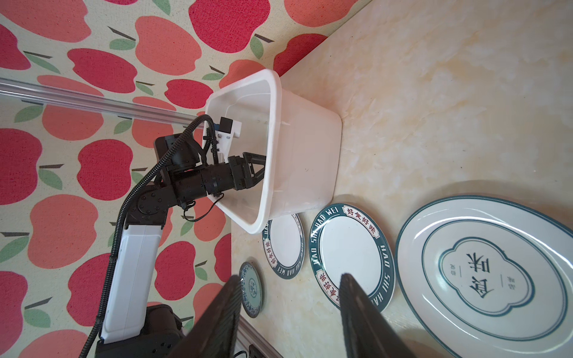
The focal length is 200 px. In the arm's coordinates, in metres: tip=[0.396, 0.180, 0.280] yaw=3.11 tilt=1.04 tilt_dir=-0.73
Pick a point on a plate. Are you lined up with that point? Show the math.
Plate: pixel (349, 248)
Where the gripper would land if lowered vertically: (450, 229)
Offset right in the picture ≈ -0.155 m
Offset up in the picture ≈ -0.048 m
Picture right, in the arm's axes = (cos(yaw), sin(yaw)) = (cos(3.11), sin(3.11)) = (-1.000, 0.032)
Picture up, in the arm's axes = (-sin(yaw), cos(yaw)) = (-0.032, -1.000)
Move = offset right × picture right + offset up × picture up = -0.155 × (-1.000, 0.032) + (-0.048) × (-0.032, -1.000) = (0.157, 0.043) m
New position = tip + move = (0.396, 0.180) + (0.157, 0.043) = (0.553, 0.223) m
Distance to move = √(0.157² + 0.043²) = 0.163 m
Lined up (within 0.02 m)? 0.163 ≥ 0.02, so no
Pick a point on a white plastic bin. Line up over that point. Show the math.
White plastic bin: pixel (291, 131)
Where the gripper would land if lowered vertically: (450, 229)
Offset right in the picture ≈ -0.144 m
Offset up in the picture ≈ 0.130 m
Picture right, in the arm's axes = (cos(yaw), sin(yaw)) = (cos(3.11), sin(3.11)) = (-1.000, 0.032)
Picture up, in the arm's axes = (-sin(yaw), cos(yaw)) = (-0.032, -1.000)
Move = offset right × picture right + offset up × picture up = -0.144 × (-1.000, 0.032) + 0.130 × (-0.032, -1.000) = (0.140, -0.135) m
New position = tip + move = (0.396, 0.180) + (0.140, -0.135) = (0.536, 0.045) m
Distance to move = √(0.140² + (-0.135)²) = 0.194 m
Lined up to begin with (within 0.02 m)? 0.194 ≥ 0.02, so no
